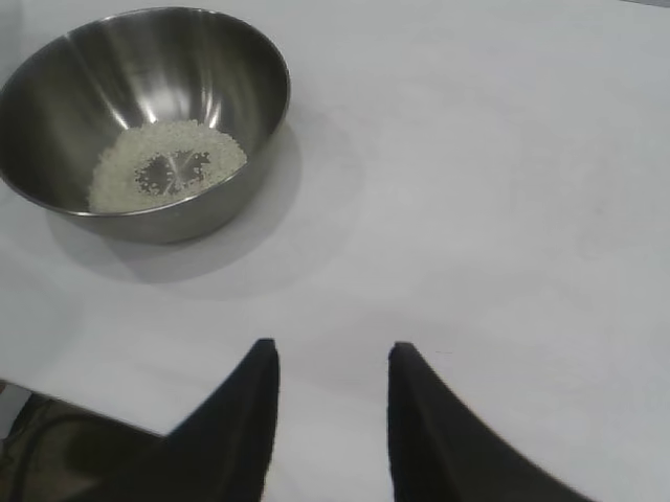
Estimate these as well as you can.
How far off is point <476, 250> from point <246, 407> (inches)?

approx 12.3 inches

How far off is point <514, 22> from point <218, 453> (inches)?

approx 21.7 inches

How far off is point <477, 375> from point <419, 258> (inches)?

approx 3.5 inches

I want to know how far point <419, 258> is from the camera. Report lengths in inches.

14.8 inches from the camera.

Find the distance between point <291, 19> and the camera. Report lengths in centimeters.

54.7 centimeters, roughly.

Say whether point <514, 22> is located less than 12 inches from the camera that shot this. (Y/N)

N.

